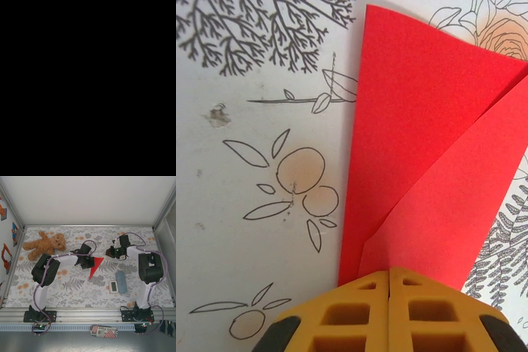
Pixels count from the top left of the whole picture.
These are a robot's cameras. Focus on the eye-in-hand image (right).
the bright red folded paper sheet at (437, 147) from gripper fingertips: 0.05 m
